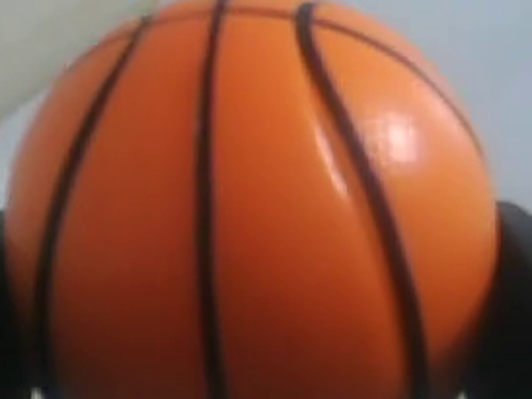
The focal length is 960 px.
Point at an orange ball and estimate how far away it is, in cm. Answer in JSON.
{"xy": [250, 209], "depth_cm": 9.4}
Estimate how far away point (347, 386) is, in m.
0.10
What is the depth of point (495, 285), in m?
0.10
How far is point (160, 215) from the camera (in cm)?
9.5
